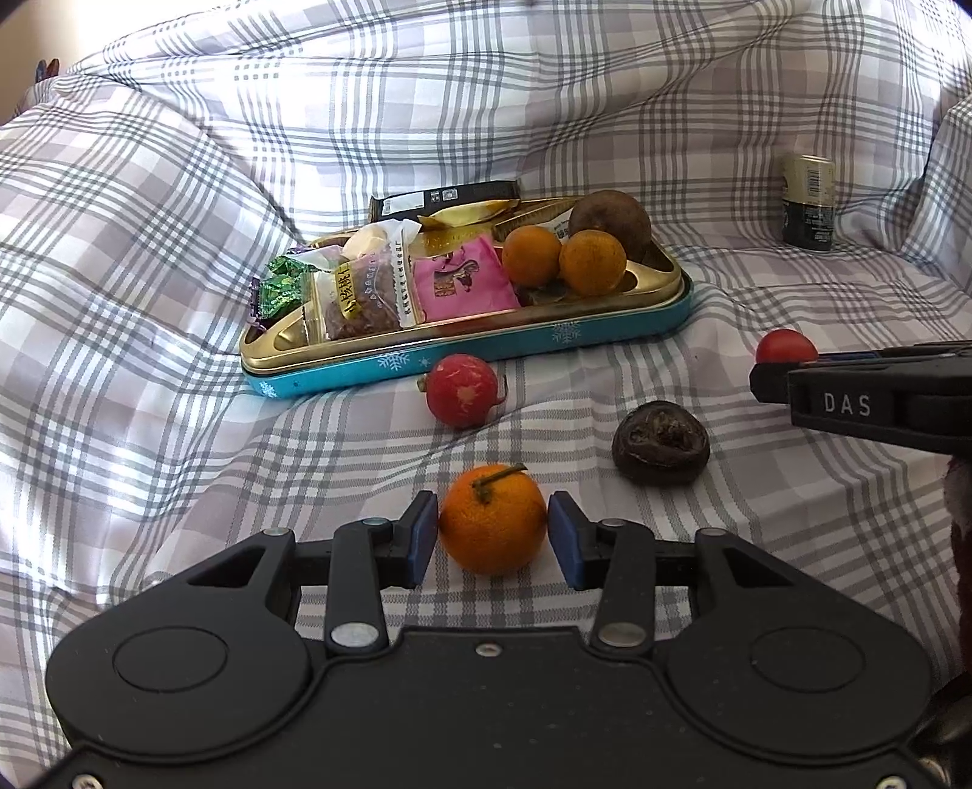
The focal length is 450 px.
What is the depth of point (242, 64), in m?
0.28
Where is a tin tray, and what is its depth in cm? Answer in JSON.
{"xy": [649, 302], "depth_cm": 24.4}
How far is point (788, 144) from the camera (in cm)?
31.6
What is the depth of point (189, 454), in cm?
23.7
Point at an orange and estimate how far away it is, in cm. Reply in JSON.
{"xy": [494, 524], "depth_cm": 13.9}
